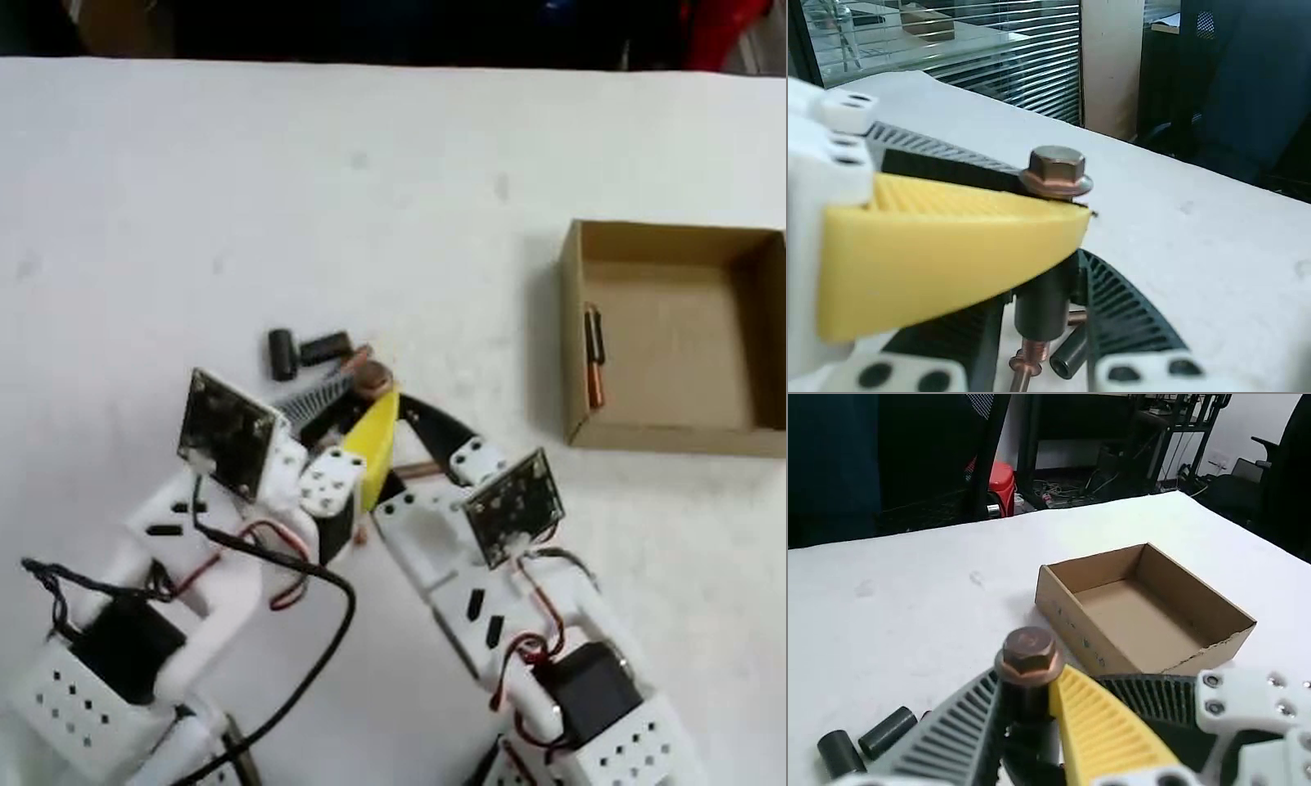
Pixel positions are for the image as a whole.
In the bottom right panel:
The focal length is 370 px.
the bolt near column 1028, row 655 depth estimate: 4.5 inches
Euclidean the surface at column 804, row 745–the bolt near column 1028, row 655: 12.0 inches
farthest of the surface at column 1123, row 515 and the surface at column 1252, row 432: The surface at column 1252, row 432
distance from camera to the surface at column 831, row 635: 16.3 inches
